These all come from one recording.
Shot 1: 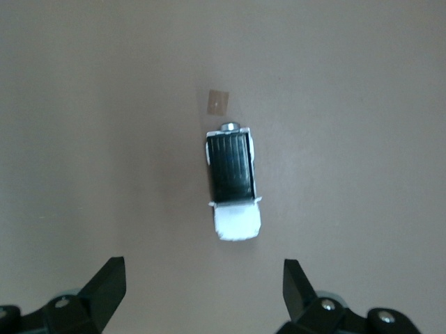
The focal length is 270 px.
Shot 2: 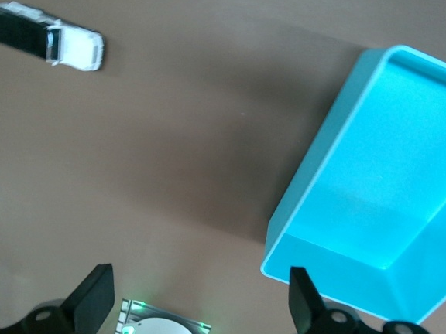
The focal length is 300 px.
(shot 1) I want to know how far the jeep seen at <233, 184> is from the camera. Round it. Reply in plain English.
The distance between the lens and the jeep seen at <233, 184> is 29 cm.
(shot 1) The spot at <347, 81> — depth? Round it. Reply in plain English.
The distance from the camera to the spot at <347, 81> comes out to 31 cm.
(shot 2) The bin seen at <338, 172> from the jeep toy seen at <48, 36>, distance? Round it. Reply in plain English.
The segment joining the bin seen at <338, 172> and the jeep toy seen at <48, 36> has a length of 43 cm.
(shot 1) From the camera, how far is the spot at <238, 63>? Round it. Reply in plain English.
Seen from the camera, the spot at <238, 63> lies at a depth of 32 cm.
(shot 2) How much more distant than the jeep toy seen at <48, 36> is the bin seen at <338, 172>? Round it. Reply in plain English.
How much farther the bin seen at <338, 172> is than the jeep toy seen at <48, 36> from the camera: 8 cm.
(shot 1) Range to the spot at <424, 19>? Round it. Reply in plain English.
The spot at <424, 19> sits 31 cm from the camera.
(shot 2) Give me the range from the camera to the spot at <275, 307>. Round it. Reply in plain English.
The depth at the spot at <275, 307> is 59 cm.
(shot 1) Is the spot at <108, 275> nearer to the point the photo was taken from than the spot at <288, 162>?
yes
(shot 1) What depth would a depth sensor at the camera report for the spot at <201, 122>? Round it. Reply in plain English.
Measured from the camera, the spot at <201, 122> is 32 cm away.
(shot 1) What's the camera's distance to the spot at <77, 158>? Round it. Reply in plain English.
The spot at <77, 158> sits 33 cm from the camera.
